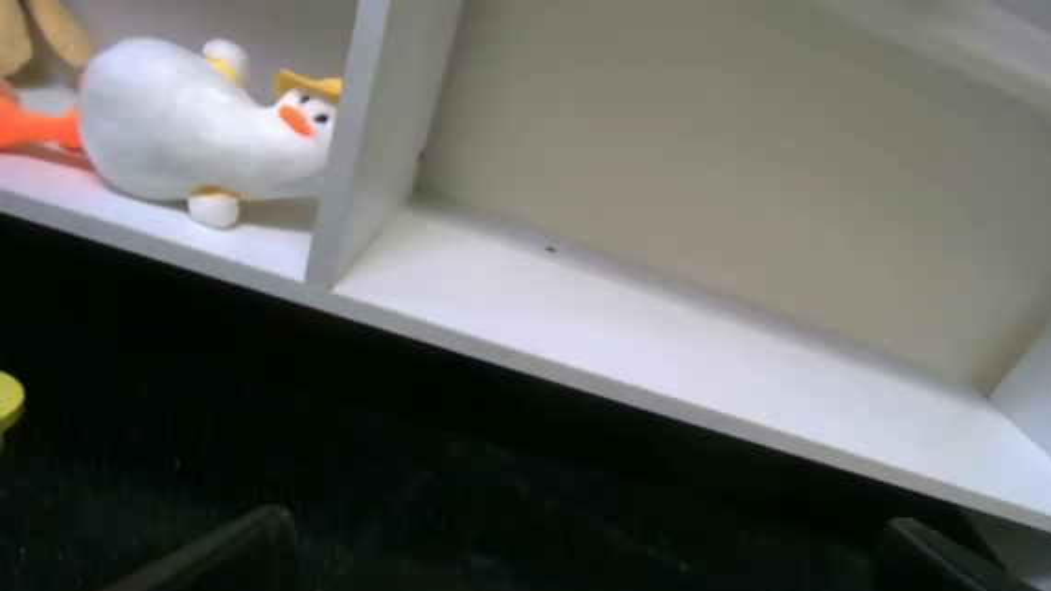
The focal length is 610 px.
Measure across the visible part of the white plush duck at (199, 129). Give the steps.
Actual span ≈ 9.2 cm
Opposite edges: (171, 202), (234, 45)
Span in pixels = sqrt((234 - 171)^2 + (202 - 45)^2) = 169 px
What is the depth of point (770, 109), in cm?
44.9
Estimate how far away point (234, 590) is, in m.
0.079
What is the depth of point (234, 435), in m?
0.316
